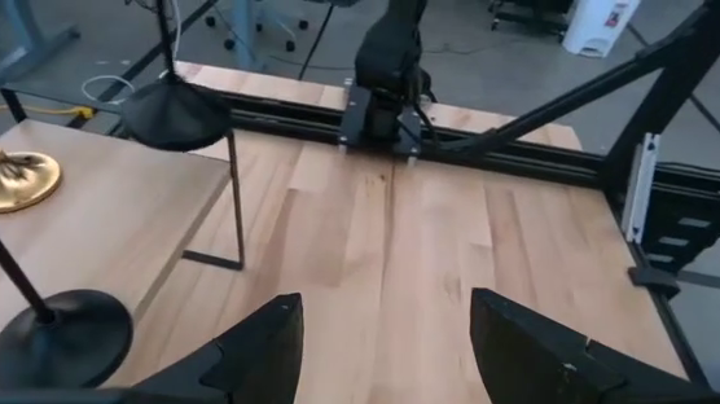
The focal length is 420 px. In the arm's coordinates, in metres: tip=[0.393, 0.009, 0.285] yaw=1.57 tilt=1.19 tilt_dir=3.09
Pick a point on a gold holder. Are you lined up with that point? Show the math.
Gold holder: pixel (9, 180)
Where the gripper would land if it went straight down: below the picture
Offset right in the picture: about -0.245 m
Offset up in the picture: about 0.180 m
Picture right, in the arm's axes = (cos(yaw), sin(yaw)) = (cos(1.57), sin(1.57)) = (0.001, 1.000)
Picture up, in the arm's axes = (-sin(yaw), cos(yaw)) = (-1.000, 0.001)
Move = offset right * picture right + offset up * picture up = -0.245 * (0.001, 1.000) + 0.180 * (-1.000, 0.001) = (-0.180, -0.245) m
Target = tip + move = (0.393, 0.009) + (-0.180, -0.245) = (0.213, -0.236) m
Distance to move = sqrt((-0.180)^2 + (-0.245)^2) = 0.304 m
Lined up (within 0.02 m)? 0.304 >= 0.02, so no
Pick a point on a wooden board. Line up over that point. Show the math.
Wooden board: pixel (99, 238)
Where the gripper would land if it went straight down: below the picture
Offset right in the picture: about -0.172 m
Offset up in the picture: about 0.146 m
Picture right, in the arm's axes = (cos(yaw), sin(yaw)) = (cos(1.57), sin(1.57)) = (0.001, 1.000)
Picture up, in the arm's axes = (-sin(yaw), cos(yaw)) = (-1.000, 0.001)
Move = offset right * picture right + offset up * picture up = -0.172 * (0.001, 1.000) + 0.146 * (-1.000, 0.001) = (-0.146, -0.172) m
Target = tip + move = (0.393, 0.009) + (-0.146, -0.172) = (0.247, -0.163) m
Distance to move = sqrt((-0.146)^2 + (-0.172)^2) = 0.226 m
Lined up before the move (within 0.02 m)? 0.226 >= 0.02, so no
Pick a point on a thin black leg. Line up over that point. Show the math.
Thin black leg: pixel (209, 259)
Where the gripper would land if it went straight down: below the picture
Offset right in the picture: about -0.141 m
Offset up in the picture: about 0.264 m
Picture right, in the arm's axes = (cos(yaw), sin(yaw)) = (cos(1.57), sin(1.57)) = (0.001, 1.000)
Picture up, in the arm's axes = (-sin(yaw), cos(yaw)) = (-1.000, 0.001)
Move = offset right * picture right + offset up * picture up = -0.141 * (0.001, 1.000) + 0.264 * (-1.000, 0.001) = (-0.264, -0.141) m
Target = tip + move = (0.393, 0.009) + (-0.264, -0.141) = (0.129, -0.132) m
Distance to move = sqrt((-0.264)^2 + (-0.141)^2) = 0.299 m
Lined up before the move (within 0.02 m)? 0.299 >= 0.02, so no
